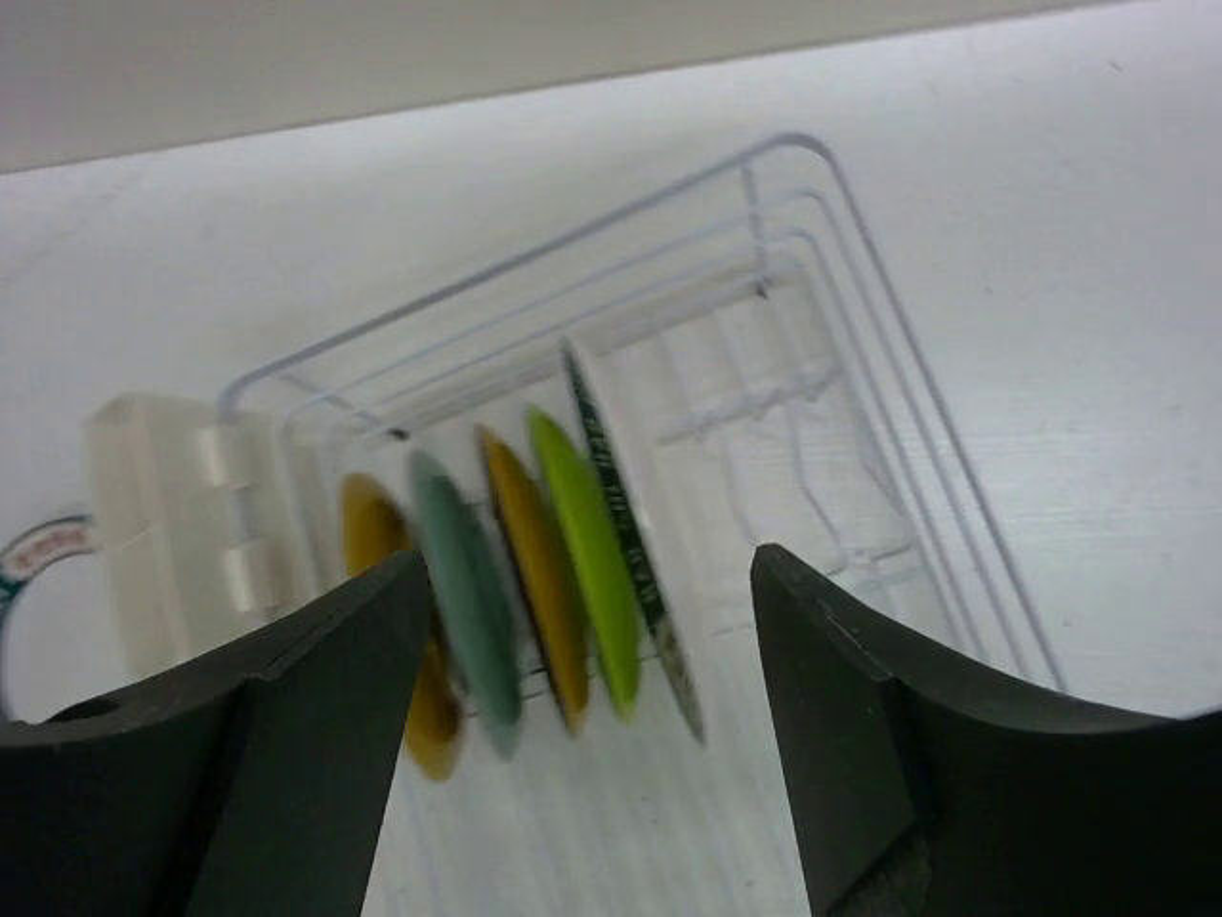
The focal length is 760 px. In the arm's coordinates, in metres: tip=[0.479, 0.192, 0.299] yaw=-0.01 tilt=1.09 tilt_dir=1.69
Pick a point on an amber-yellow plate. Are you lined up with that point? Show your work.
Amber-yellow plate: pixel (524, 516)
Spot straight below the gripper: (729, 595)
Error right in the picture ≈ -0.063 m
Error up in the picture ≈ 0.027 m
Picture right, in the arm's axes = (cos(yaw), sin(yaw)) = (cos(-0.01), sin(-0.01)) = (1.000, -0.010)
Picture up, in the arm's axes = (-sin(yaw), cos(yaw)) = (0.010, 1.000)
Move = error right * picture right + error up * picture up = -0.063 * (1.000, -0.010) + 0.027 * (0.010, 1.000) = (-0.063, 0.028) m
New position = tip + move = (0.479, 0.192) + (-0.063, 0.028) = (0.416, 0.220) m
Distance to move = sqrt((-0.063)^2 + 0.028^2) = 0.069 m
Lined up (within 0.02 m)? 0.069 >= 0.02, so no
